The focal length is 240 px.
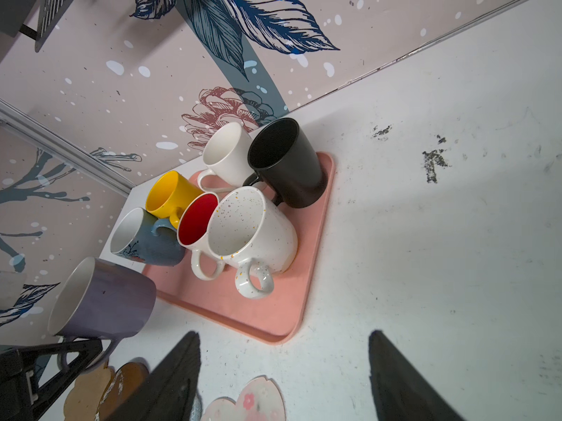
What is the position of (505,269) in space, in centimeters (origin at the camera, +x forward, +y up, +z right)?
(20.6, -4.9, 19.8)

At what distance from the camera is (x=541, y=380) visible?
0.17m

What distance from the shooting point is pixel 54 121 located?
2.102 ft

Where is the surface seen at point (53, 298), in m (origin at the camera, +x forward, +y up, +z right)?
(0.634, -0.216, -0.599)

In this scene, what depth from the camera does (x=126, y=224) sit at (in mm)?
430

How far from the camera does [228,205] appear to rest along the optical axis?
12.29 inches

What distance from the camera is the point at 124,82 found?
21.12 inches

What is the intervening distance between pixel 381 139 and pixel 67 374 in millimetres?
466

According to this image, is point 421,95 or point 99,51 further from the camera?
point 99,51

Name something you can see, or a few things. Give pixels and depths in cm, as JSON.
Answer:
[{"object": "lavender mug", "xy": [105, 299], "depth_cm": 28.5}]

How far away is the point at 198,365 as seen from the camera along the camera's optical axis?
3.68 inches

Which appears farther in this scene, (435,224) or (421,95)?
(421,95)

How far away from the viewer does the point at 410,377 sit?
69mm

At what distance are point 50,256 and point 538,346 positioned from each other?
938 millimetres

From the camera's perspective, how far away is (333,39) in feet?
1.40

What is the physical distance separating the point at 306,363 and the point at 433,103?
35.6 centimetres

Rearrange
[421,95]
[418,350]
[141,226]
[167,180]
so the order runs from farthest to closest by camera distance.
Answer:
[167,180], [141,226], [421,95], [418,350]

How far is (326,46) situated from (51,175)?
2.613ft
